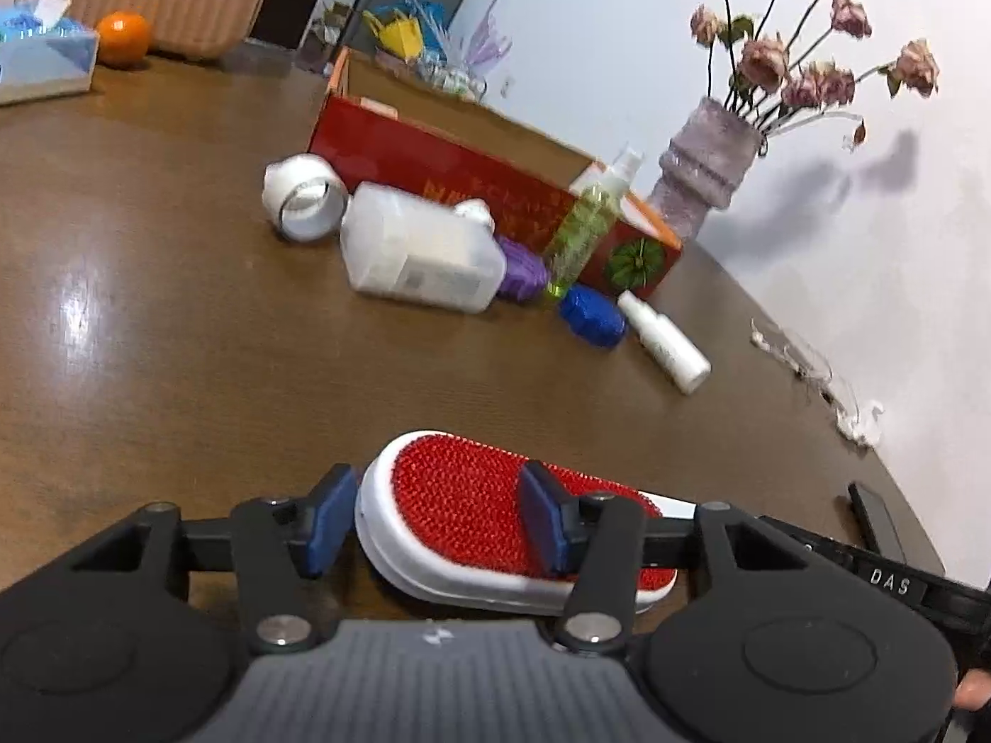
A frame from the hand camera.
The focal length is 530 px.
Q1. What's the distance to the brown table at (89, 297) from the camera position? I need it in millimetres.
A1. 195 mm

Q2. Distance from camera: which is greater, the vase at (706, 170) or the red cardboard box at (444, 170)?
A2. the vase

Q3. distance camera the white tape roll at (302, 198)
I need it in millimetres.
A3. 293 mm

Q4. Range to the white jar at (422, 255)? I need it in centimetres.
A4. 28 cm

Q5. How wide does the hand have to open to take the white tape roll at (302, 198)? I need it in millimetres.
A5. 46 mm

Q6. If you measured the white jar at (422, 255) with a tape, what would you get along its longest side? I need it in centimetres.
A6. 10 cm

